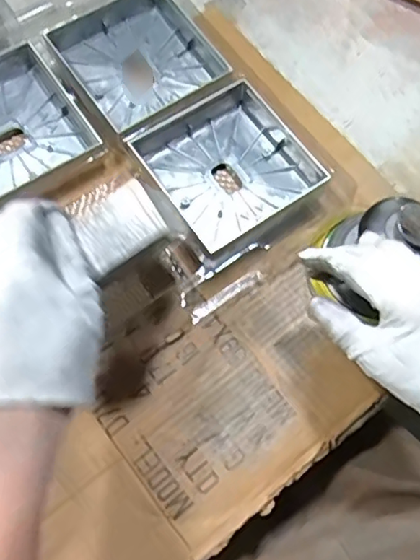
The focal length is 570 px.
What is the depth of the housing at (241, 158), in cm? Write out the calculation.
Edge pixels: (172, 202), (286, 126)
Real size: about 13.0 cm
Apparent size = sqrt((286 - 172)^2 + (202 - 126)^2) = 137 px
Depth = focal length * real size / apparent size = 570 * 13.0 / 137 = 54.1 cm
